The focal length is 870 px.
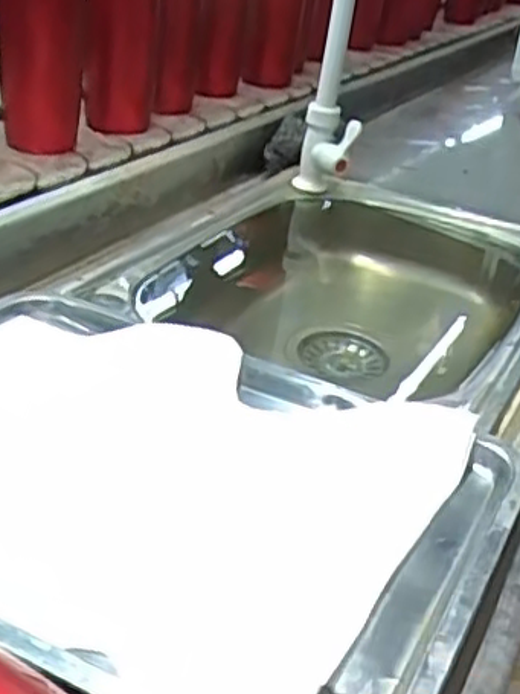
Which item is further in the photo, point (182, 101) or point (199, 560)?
point (182, 101)

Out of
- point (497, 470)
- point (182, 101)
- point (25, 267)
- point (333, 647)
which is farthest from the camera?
point (182, 101)

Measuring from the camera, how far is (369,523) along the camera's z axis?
0.570m

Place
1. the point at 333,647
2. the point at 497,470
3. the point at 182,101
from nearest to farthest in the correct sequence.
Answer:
the point at 497,470 → the point at 333,647 → the point at 182,101

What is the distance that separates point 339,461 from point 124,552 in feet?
0.529

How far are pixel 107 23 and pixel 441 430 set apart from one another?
67.0 cm

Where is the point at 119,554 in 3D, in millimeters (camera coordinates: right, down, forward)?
(-96, 143, 589)

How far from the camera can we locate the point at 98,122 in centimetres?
106.6

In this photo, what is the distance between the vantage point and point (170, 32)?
1.114m

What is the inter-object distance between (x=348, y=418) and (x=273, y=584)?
0.126 m

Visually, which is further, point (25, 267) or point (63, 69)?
point (63, 69)

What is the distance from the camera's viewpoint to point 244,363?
59.0cm

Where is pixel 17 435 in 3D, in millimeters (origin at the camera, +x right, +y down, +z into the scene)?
(-172, 63, 612)

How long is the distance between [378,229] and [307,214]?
88 mm

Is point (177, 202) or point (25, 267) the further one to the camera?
point (177, 202)

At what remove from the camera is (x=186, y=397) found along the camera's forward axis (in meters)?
0.587

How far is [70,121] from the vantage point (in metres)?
0.976

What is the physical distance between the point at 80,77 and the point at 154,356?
50.7 centimetres

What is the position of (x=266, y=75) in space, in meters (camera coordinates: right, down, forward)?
(0.009, -0.426, 1.403)

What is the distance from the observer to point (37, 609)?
1.891ft

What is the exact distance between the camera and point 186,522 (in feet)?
1.930

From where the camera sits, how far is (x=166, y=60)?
114.4 cm

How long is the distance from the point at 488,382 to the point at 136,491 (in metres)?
0.264
